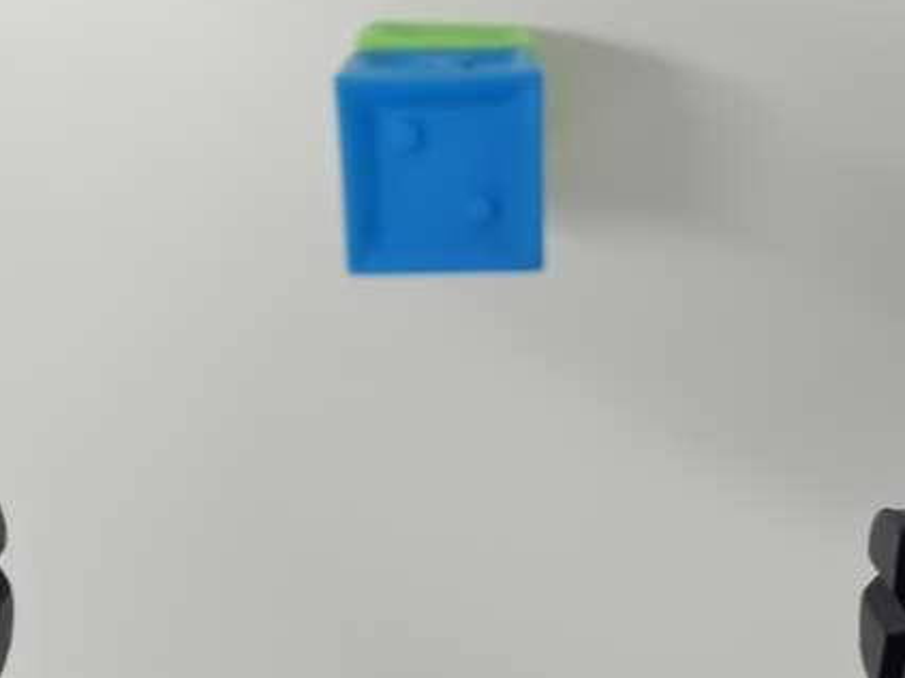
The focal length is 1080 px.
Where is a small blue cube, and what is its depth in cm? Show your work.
Location: (439, 125)
Opposite edges: (342, 161), (539, 157)
Apparent size = sqrt((539 - 342)**2 + (161 - 157)**2) = 197 px
True size ~ 5.1 cm
Depth = focal length * true size / apparent size = 1080 * 5.1 / 197 = 28.0 cm
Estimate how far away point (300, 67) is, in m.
0.377
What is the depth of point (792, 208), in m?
0.391
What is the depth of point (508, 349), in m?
0.406
